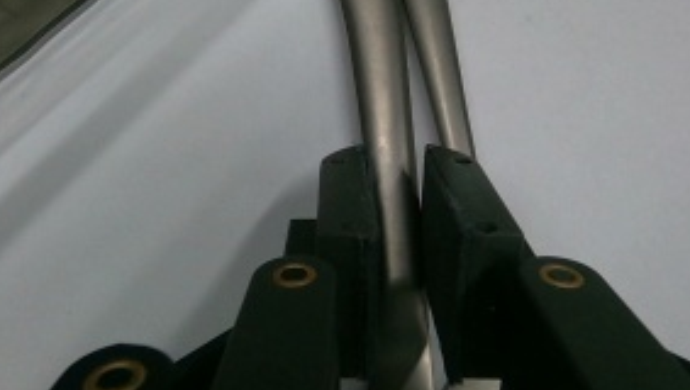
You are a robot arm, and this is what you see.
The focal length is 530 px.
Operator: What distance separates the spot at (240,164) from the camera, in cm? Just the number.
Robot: 11.7
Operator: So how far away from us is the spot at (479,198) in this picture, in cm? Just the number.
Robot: 8.1
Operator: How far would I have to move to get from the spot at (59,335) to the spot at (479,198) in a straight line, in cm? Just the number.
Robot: 8.3
